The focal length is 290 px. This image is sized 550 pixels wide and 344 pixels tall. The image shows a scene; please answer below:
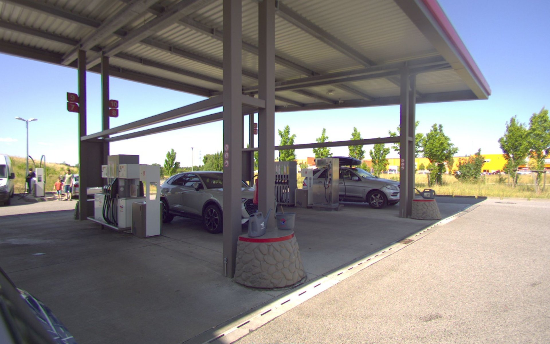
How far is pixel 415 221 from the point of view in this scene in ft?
27.7

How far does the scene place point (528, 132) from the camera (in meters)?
18.2

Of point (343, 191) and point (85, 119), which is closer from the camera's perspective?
point (85, 119)

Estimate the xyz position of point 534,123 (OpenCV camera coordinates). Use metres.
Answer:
(17.13, -3.01, 18.52)

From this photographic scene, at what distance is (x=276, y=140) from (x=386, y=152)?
99.3 feet

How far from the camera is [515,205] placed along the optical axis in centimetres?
1189

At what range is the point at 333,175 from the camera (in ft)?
36.3

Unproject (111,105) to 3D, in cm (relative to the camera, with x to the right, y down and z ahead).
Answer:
(-557, -223, 997)

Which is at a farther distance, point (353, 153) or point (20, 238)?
point (353, 153)

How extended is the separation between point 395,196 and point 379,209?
78 centimetres

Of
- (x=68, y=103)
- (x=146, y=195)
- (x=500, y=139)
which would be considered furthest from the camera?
(x=500, y=139)

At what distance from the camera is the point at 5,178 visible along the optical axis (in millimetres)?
14711

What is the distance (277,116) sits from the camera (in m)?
4.59

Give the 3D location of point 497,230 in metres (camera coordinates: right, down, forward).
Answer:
(5.54, 1.41, 6.99)

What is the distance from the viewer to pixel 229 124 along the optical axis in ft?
13.0

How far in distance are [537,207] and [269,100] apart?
42.7 ft

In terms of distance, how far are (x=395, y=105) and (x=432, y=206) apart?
7.71 m

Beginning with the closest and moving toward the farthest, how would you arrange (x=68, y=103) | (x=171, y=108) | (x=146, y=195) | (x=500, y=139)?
(x=171, y=108) → (x=146, y=195) → (x=68, y=103) → (x=500, y=139)

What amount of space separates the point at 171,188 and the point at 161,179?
6.47 ft

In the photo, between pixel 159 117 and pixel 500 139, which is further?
pixel 500 139

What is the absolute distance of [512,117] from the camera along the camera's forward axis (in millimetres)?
23418

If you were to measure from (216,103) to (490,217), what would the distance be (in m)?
9.53

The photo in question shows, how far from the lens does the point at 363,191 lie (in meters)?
11.9
